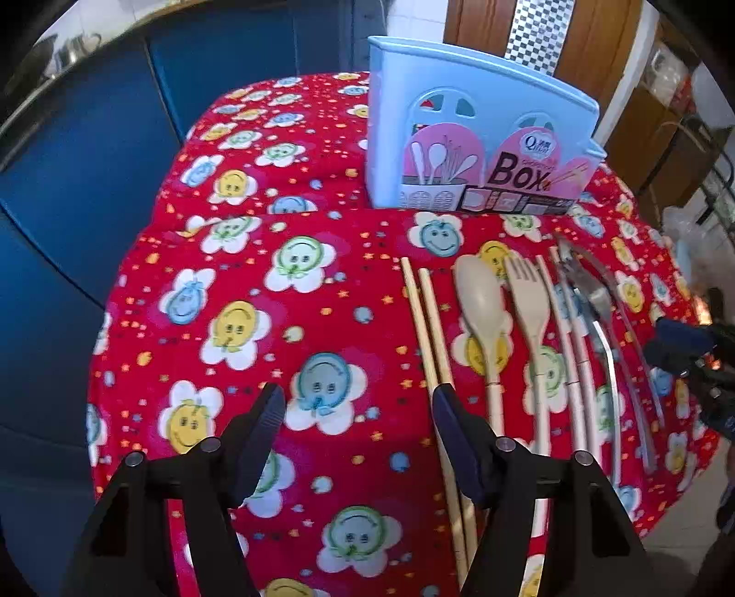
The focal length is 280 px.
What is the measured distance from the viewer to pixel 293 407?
12.5cm

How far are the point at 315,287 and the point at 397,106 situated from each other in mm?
110

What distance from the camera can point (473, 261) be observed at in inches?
6.27

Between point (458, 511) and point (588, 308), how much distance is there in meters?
0.148

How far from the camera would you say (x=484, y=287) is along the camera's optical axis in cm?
14.9

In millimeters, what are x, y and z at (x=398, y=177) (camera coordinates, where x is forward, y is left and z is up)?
(160, -23, 84)

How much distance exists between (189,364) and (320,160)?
0.587ft

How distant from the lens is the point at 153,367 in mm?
128

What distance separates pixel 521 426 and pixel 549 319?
6.8 centimetres

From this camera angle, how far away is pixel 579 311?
0.484 ft

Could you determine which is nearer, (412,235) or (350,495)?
(350,495)

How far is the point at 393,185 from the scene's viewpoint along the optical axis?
0.168 meters

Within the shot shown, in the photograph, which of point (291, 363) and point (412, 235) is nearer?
point (291, 363)

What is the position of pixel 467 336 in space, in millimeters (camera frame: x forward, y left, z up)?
(142, -56, -12)

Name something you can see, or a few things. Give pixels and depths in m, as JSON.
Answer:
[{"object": "chopsticks", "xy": [426, 348], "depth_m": 0.135}]

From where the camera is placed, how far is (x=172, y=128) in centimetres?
41.3

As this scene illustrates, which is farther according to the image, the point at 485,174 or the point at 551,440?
the point at 485,174

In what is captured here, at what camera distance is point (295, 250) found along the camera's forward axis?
162 millimetres
